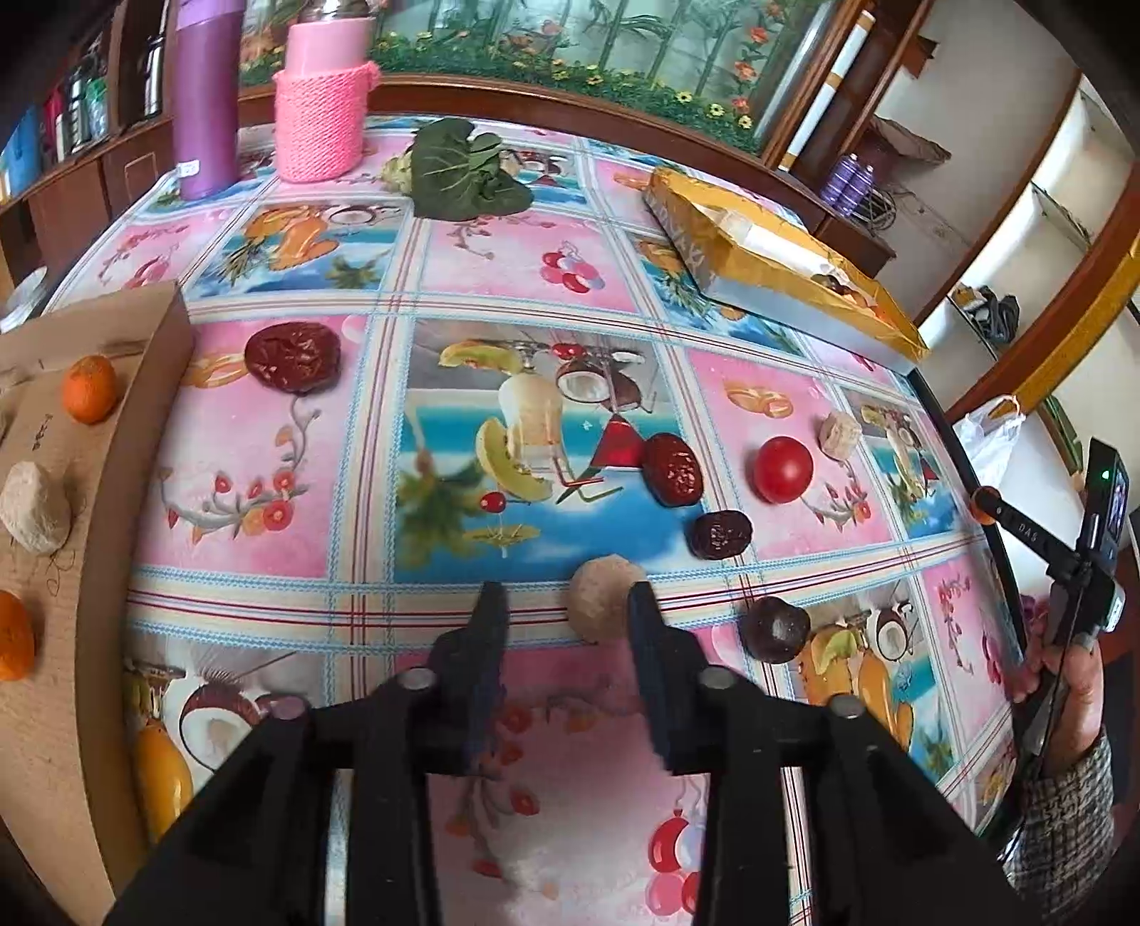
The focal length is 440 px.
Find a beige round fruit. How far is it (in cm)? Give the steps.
Pixel: (604, 600)
Endpoints: (584, 641), (615, 554)
Size in pixels = sqrt((615 - 584)**2 + (641 - 554)**2) = 92 px
True size ~ 3.0 cm
Distance = focal length * true size / size in pixels = 440 * 3.0 / 92 = 14.3 cm
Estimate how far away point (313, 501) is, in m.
0.134
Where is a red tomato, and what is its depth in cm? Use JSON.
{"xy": [784, 469], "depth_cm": 17.9}
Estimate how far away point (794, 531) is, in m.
0.190
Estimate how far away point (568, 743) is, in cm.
11.7
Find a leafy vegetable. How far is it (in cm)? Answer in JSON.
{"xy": [456, 170], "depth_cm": 23.7}
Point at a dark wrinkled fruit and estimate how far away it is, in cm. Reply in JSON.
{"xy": [720, 535], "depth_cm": 15.6}
